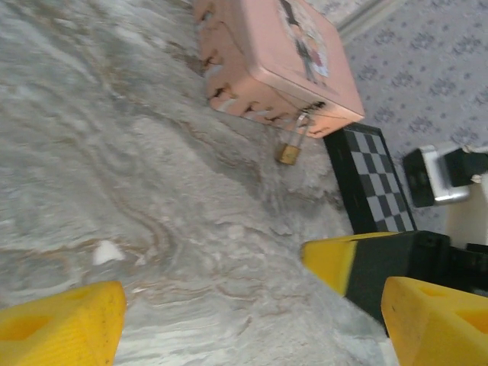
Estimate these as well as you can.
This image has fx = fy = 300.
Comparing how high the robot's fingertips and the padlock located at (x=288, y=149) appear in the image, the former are lower.
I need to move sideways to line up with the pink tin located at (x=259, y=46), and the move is 8 mm to the right.
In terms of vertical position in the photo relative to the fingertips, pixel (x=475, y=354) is further down.
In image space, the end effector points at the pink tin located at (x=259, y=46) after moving up.
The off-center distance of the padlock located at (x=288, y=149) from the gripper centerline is 50 mm to the right.
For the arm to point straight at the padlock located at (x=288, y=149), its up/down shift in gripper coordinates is 62 mm down.
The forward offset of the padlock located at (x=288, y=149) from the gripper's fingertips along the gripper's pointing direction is 317 mm.
